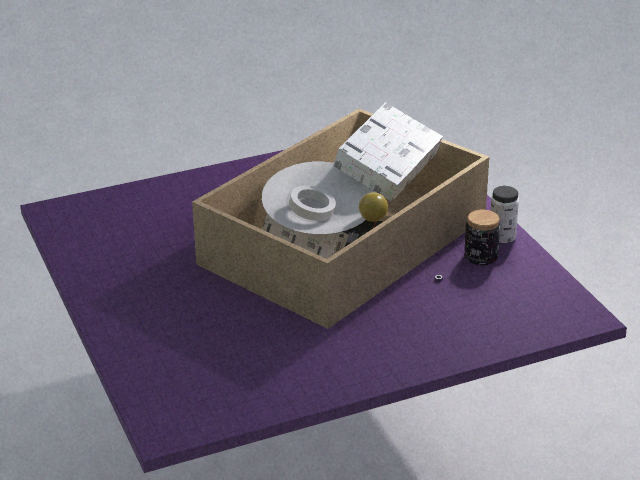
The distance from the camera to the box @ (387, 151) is 3.3 m.
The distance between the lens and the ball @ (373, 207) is 3.1 m.
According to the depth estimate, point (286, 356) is 2.9 m from the camera.
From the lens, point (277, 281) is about 3.1 m away.
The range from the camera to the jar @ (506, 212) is 3.3 m.
